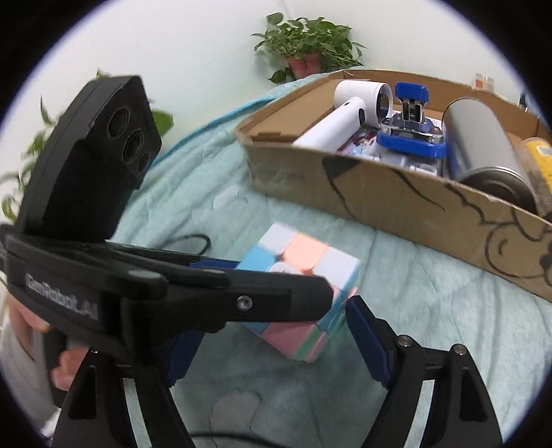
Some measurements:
How far away from the viewer does the cardboard box near (x=397, y=203) sit? ~129 millimeters
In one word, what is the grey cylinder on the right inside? Box
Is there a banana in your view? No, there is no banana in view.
closest to cam between point (x=406, y=161) and the white hair dryer near (x=348, y=117)? point (x=406, y=161)
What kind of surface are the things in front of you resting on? A pale blue-green cloth
Which of point (x=340, y=97) and point (x=144, y=222) is at the front, depth-wise? point (x=340, y=97)
